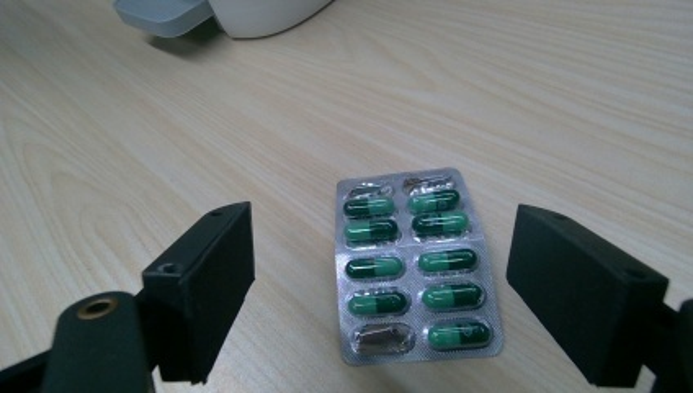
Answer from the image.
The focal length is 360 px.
[INFO] distance camera to the blister pack: 132 mm
[INFO] width of the blister pack: 57 mm
